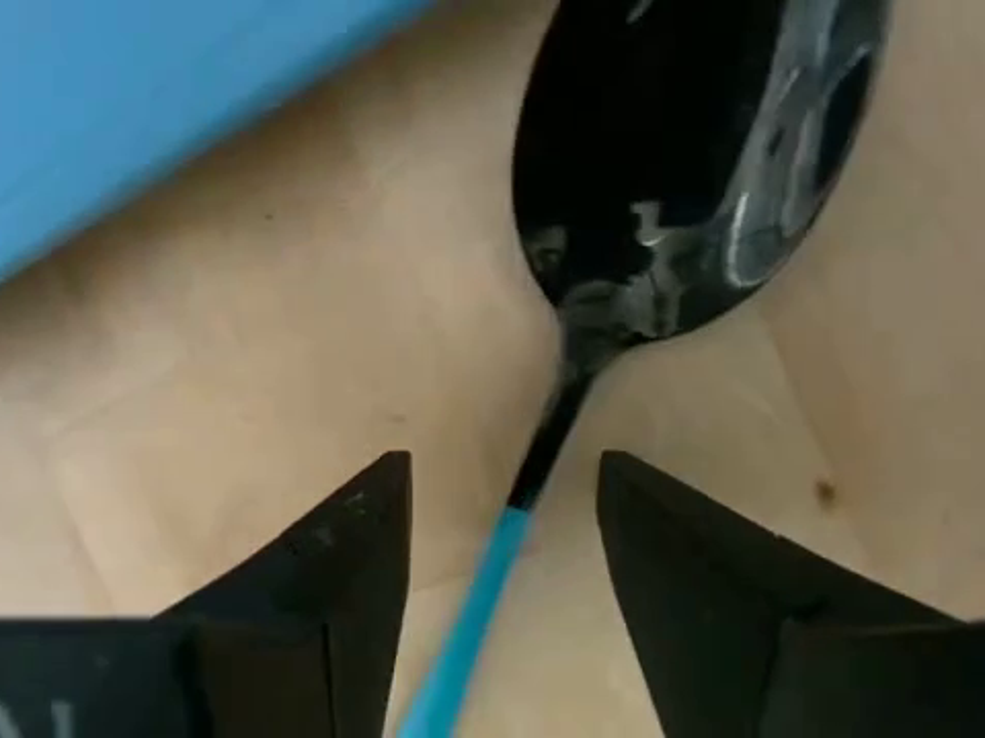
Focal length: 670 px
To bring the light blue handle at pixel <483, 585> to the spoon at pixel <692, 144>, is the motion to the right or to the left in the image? right
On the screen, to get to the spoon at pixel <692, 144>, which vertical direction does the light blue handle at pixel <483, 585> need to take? up
